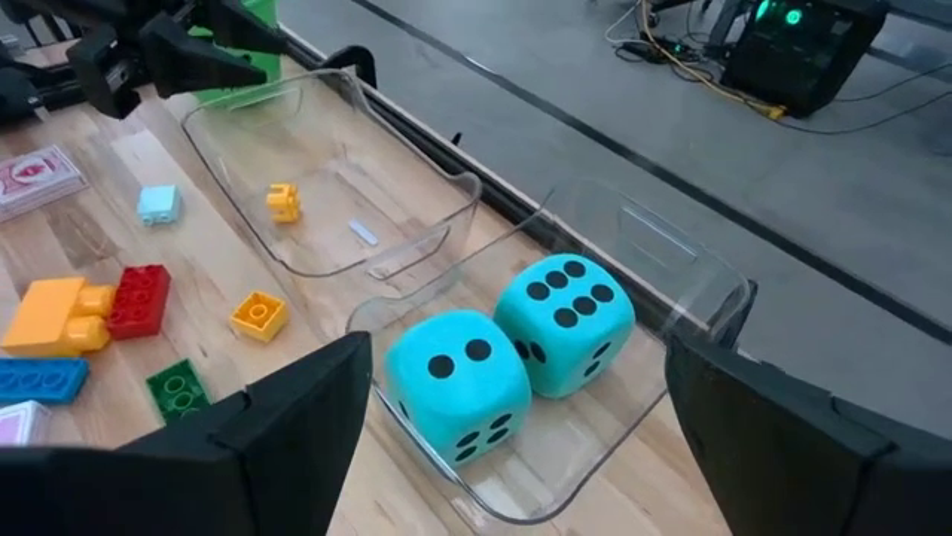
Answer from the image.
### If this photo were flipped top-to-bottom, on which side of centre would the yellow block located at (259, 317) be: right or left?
left

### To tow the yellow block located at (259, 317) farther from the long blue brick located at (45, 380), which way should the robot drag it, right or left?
right

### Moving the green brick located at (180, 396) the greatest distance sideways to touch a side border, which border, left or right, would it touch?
right

